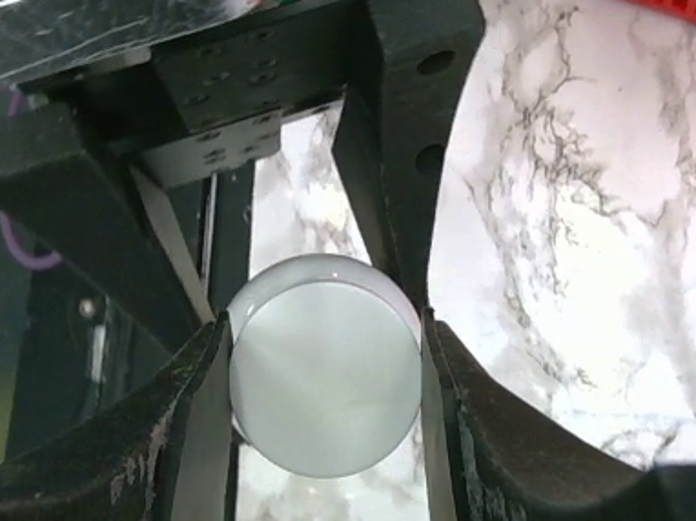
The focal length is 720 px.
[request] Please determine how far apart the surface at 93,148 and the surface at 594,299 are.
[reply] 339 mm
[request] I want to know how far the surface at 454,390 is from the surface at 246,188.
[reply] 398 mm
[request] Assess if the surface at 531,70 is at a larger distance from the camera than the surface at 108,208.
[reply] Yes
